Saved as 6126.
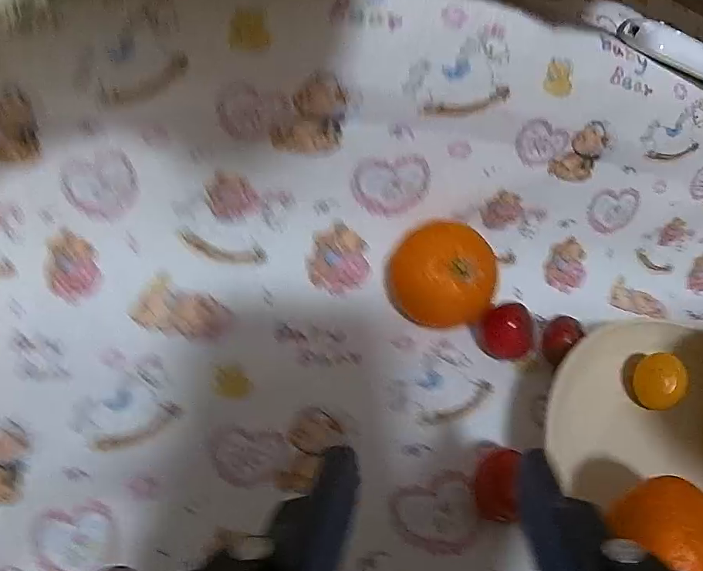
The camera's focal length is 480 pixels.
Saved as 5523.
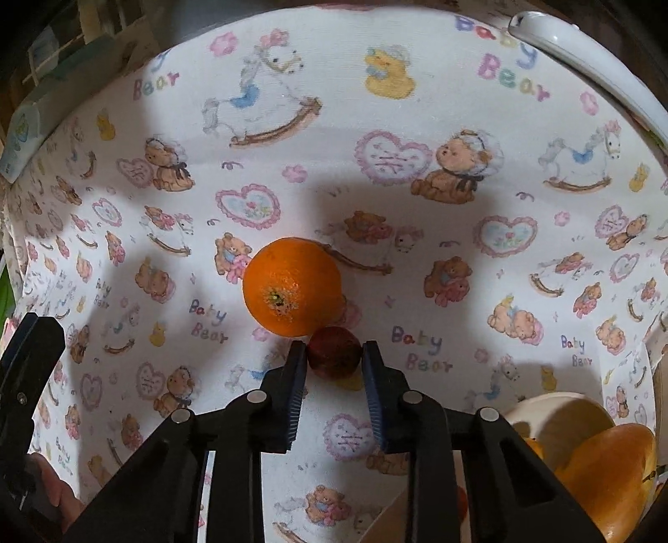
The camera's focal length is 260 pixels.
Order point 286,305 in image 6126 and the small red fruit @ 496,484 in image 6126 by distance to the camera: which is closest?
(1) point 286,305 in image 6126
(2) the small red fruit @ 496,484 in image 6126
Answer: 2
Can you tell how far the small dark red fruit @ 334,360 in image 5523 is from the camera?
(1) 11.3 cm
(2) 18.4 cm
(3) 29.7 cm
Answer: 1
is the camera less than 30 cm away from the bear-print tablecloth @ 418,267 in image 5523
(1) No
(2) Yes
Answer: 2
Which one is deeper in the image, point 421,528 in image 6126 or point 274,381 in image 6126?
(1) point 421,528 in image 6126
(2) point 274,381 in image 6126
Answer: 2
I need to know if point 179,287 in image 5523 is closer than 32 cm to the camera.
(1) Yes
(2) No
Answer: 1
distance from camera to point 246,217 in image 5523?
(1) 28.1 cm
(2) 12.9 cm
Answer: 2
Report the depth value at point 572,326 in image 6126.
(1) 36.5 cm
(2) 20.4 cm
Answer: 2
